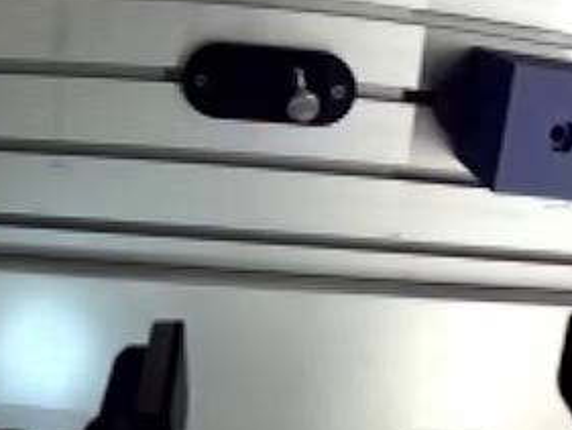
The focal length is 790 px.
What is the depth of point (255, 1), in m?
0.455
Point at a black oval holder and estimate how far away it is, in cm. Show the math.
Position in the image: (269, 82)
Opposite edges: (177, 76), (358, 90)
Size in pixels = √((358 - 177)² + (90 - 76)²) = 182 px
Real size ≈ 10.8 cm
Depth = focal length · real size / size in pixels = 790 · 10.8 / 182 = 46.9 cm
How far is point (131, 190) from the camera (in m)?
0.490
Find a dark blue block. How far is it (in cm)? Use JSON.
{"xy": [534, 123], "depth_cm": 41.1}
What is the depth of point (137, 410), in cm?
12.9
